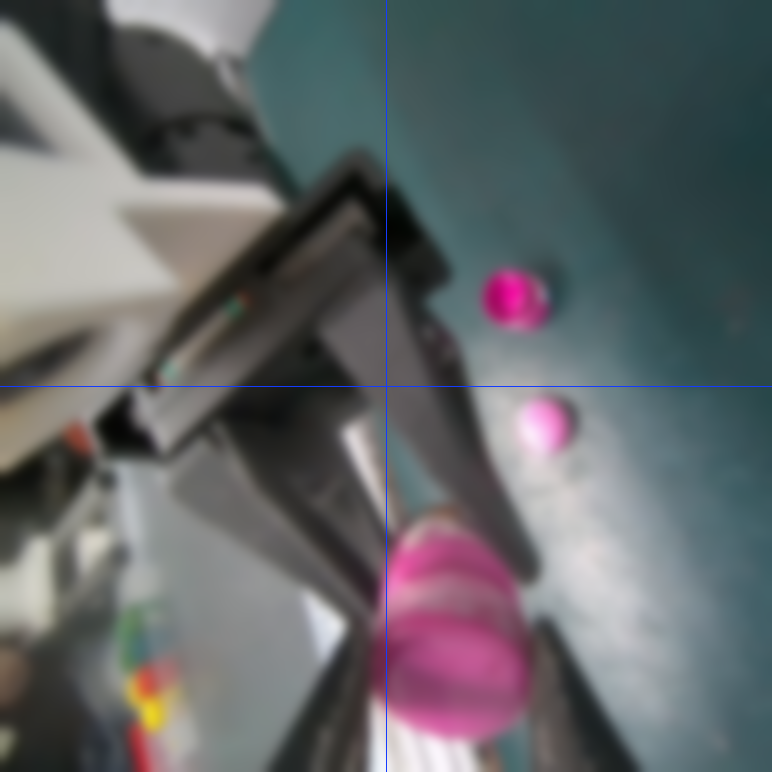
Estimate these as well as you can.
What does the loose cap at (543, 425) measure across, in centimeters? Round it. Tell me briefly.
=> Approximately 3 centimeters.
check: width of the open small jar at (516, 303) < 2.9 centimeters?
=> Nope.
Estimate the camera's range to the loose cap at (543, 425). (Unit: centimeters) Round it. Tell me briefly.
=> 28 centimeters, roughly.
